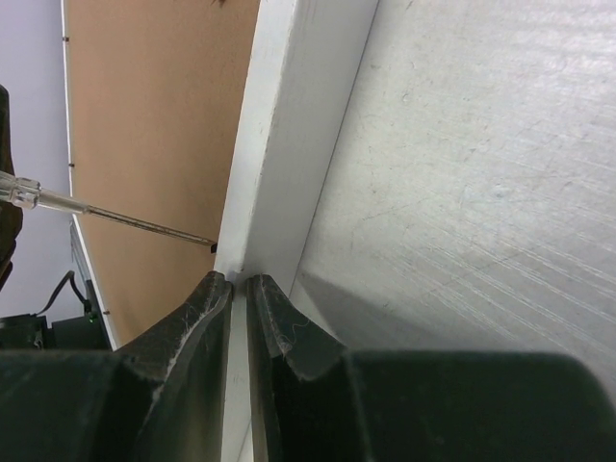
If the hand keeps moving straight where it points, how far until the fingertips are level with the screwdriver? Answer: ~0.5 inches
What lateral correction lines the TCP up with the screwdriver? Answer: 2.9 inches to the left
